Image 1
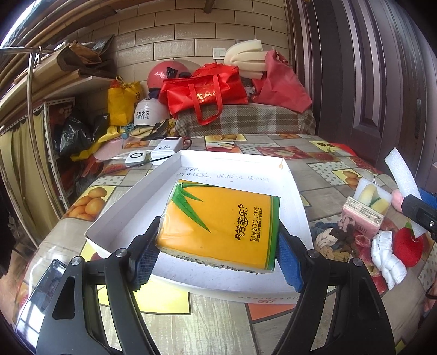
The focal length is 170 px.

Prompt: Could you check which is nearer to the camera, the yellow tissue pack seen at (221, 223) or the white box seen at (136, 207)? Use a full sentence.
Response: Of the yellow tissue pack seen at (221, 223) and the white box seen at (136, 207), the lower depth value goes to the yellow tissue pack.

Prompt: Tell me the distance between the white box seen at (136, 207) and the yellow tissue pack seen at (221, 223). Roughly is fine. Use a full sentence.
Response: Taking depth into account, the white box seen at (136, 207) and the yellow tissue pack seen at (221, 223) are 205 millimetres apart.

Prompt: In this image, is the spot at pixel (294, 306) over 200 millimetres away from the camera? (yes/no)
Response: No

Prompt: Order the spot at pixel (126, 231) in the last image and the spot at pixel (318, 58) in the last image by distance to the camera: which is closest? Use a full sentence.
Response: Of the spot at pixel (318, 58) in the last image and the spot at pixel (126, 231) in the last image, the one nearer the lens is the spot at pixel (126, 231) in the last image.

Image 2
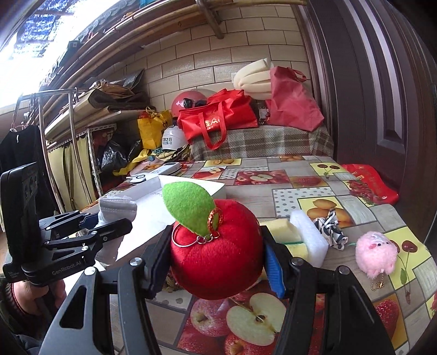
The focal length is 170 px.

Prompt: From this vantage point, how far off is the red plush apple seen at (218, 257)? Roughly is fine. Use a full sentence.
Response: From the lens, the red plush apple seen at (218, 257) is about 83 millimetres away.

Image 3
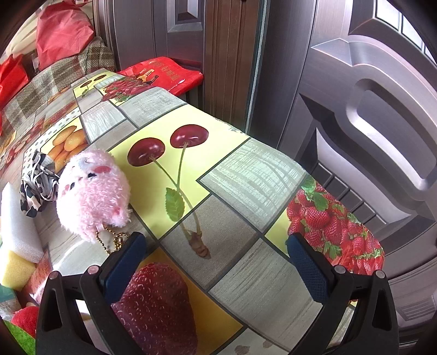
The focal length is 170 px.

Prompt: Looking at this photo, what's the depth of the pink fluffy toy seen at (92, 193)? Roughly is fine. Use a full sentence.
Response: Along the camera's viewing axis, the pink fluffy toy seen at (92, 193) is 82 millimetres out.

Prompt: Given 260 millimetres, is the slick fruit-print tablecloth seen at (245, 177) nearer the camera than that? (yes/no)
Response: Yes

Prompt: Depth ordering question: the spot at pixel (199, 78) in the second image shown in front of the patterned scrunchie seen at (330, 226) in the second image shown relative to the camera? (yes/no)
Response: No

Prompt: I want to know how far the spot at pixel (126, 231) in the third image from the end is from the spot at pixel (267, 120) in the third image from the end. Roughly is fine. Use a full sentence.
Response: The segment joining the spot at pixel (126, 231) in the third image from the end and the spot at pixel (267, 120) in the third image from the end has a length of 771 millimetres.

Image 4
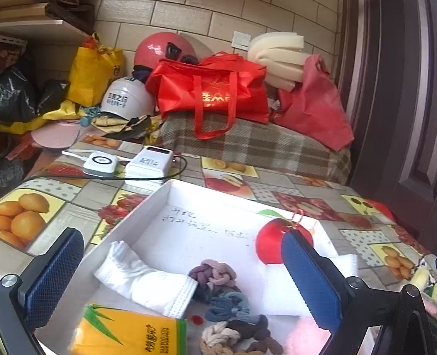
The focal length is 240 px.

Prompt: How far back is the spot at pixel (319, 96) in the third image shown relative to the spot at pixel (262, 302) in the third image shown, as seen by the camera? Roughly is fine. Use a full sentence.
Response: The spot at pixel (319, 96) in the third image shown sits deeper in the scene than the spot at pixel (262, 302) in the third image shown, by 188 millimetres.

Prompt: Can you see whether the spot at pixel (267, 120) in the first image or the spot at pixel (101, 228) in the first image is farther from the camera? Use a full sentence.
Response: Given the spot at pixel (267, 120) in the first image and the spot at pixel (101, 228) in the first image, the farther one from the lens is the spot at pixel (267, 120) in the first image.

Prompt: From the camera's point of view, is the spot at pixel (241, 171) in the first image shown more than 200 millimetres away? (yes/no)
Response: Yes

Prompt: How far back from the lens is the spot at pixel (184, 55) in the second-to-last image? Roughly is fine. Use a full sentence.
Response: Looking through the camera, the spot at pixel (184, 55) in the second-to-last image is about 476 millimetres away.

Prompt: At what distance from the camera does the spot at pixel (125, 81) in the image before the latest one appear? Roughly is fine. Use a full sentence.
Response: The distance from the camera to the spot at pixel (125, 81) in the image before the latest one is 266 millimetres.

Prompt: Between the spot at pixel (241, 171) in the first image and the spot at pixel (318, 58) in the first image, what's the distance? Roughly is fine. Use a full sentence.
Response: The actual distance between the spot at pixel (241, 171) in the first image and the spot at pixel (318, 58) in the first image is close to 878 millimetres.

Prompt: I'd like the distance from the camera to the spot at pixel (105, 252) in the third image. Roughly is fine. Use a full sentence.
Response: The z-distance from the camera to the spot at pixel (105, 252) in the third image is 98 millimetres.

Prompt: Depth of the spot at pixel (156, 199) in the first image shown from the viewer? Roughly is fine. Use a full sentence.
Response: Along the camera's viewing axis, the spot at pixel (156, 199) in the first image shown is 284 millimetres out.

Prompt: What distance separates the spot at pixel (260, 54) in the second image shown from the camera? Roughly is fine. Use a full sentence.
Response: The depth of the spot at pixel (260, 54) in the second image shown is 873 millimetres.

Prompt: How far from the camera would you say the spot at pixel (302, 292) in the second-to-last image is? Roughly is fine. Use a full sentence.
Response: In camera coordinates, the spot at pixel (302, 292) in the second-to-last image has a depth of 88 millimetres.

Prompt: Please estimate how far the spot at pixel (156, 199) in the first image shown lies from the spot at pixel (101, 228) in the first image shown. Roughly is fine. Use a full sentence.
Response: Measured in 3D, the distance from the spot at pixel (156, 199) in the first image shown to the spot at pixel (101, 228) in the first image shown is 121 millimetres.

